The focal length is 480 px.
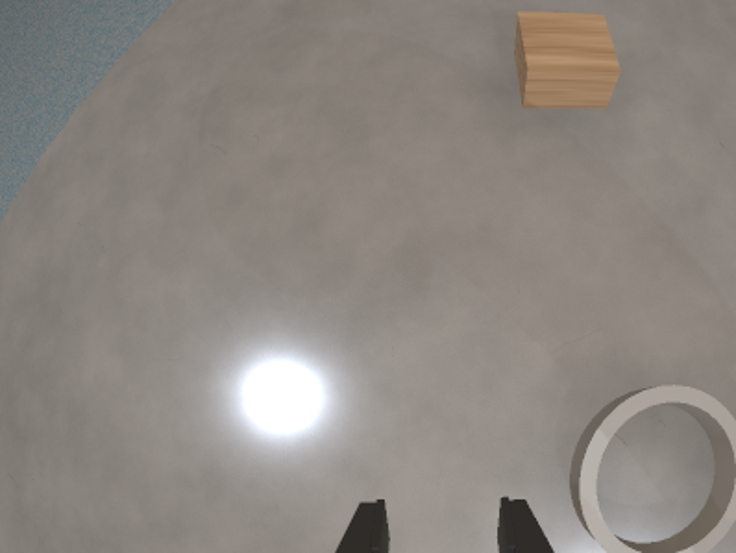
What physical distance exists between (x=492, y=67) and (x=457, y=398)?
0.207 metres

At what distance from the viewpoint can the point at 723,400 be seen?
20.3 cm

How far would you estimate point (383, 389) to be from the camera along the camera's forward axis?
246mm

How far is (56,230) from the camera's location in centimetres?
33.4

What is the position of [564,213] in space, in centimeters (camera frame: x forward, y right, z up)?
(25.0, 10.7, 3.6)

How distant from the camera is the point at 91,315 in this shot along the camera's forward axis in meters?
0.303

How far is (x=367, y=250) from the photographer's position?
10.58 inches

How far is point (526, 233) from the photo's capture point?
0.252 m

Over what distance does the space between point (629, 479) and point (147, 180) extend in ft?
1.177

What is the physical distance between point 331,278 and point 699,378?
8.27 inches

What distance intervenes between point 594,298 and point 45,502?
1.291 ft

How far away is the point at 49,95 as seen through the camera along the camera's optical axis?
1639 millimetres

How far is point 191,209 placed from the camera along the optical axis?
0.304m

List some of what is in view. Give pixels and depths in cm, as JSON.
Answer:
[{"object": "block", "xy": [564, 60], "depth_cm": 23.5}]

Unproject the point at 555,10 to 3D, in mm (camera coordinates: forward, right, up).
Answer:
(292, 125, 194)
